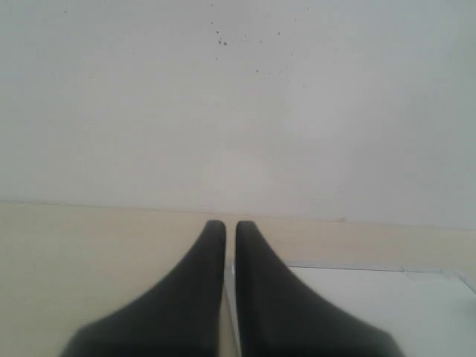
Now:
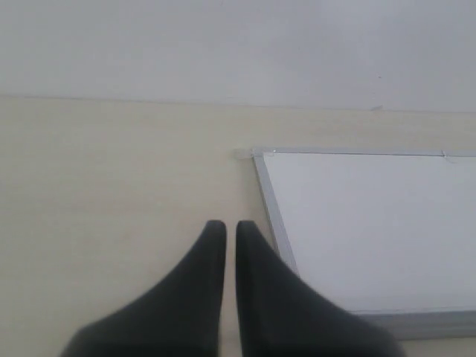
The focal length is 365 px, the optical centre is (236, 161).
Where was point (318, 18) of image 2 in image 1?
[287, 143]
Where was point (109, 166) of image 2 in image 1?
[79, 280]
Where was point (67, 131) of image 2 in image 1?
[40, 241]
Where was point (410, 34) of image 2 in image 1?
[368, 160]
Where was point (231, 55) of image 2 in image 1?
[208, 171]
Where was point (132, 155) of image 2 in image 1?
[104, 269]
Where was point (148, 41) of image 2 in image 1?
[131, 156]
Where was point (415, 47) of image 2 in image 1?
[373, 170]
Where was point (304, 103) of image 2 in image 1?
[276, 216]
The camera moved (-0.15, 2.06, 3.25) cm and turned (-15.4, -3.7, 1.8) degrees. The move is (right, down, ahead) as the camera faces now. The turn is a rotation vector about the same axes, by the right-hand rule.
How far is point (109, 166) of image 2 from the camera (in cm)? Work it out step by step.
In image 1: (79, 280)
Lens distortion: small
Without the rotation = (79, 280) rotated by (15.4, 3.7, -1.8) degrees = (115, 180)
Disparity in y = 180 − 166 = 14 px
Pixels from centre = 180 − 161 = 19 px
Depth = (focal length × move down − pixels from centre × move ahead) ÷ disparity = (365 × 2.06 − 19 × 3.25) ÷ 14 = (751.9 − 61.75) ÷ 14 = 690.15 ÷ 14 = 49.3 cm
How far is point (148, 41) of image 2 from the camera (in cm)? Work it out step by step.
In image 1: (131, 156)
Lens distortion: small
Without the rotation = (131, 156) rotated by (15.4, 3.7, -1.8) degrees = (151, 59)
Disparity in y = 59 − 41 = 18 px
Pixels from centre = 59 − 161 = -102 px
Depth = (focal length × move down − pixels from centre × move ahead) ÷ disparity = (365 × 2.06 − (-102) × 3.25) ÷ 18 = (751.9 − (-331.5)) ÷ 18 = 1083.4 ÷ 18 = 60.2 cm
